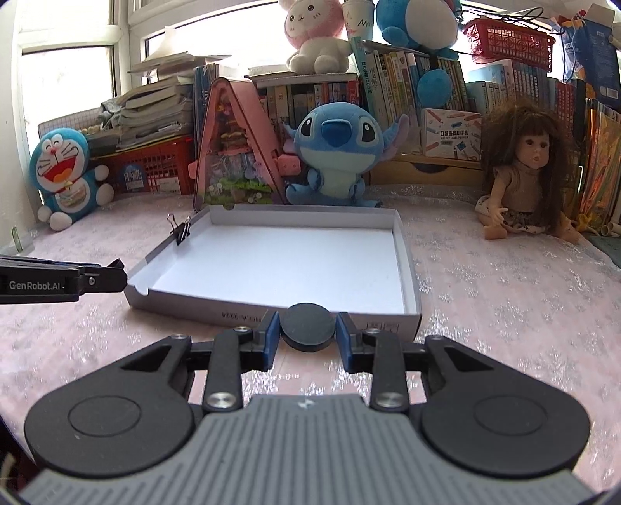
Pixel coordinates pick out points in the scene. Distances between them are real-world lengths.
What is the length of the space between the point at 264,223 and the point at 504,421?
0.431 m

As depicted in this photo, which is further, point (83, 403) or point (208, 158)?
point (208, 158)

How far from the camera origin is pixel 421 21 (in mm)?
419

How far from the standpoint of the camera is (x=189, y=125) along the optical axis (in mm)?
557

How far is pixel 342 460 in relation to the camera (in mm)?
40

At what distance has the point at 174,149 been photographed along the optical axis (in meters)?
0.570

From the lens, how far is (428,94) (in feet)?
1.542

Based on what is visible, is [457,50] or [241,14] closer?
[457,50]

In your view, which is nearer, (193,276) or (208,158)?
(193,276)

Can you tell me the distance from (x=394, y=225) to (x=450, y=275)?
0.397 ft

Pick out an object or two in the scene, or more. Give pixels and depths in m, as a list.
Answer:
- pink triangular toy house (233, 148): 0.482 m
- doraemon plush (66, 177): 0.499 m
- blue stitch plush (334, 152): 0.431 m
- long-haired doll (524, 171): 0.376 m

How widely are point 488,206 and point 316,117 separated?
0.319 m

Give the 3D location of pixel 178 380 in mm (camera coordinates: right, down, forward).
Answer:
(-35, 36, 68)

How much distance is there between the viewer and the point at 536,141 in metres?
0.336

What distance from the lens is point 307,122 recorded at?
44.1 centimetres

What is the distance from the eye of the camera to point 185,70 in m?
0.538

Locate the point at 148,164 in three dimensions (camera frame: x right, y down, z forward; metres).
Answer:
(-0.383, -0.200, 0.606)

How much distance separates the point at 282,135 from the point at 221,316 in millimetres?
430
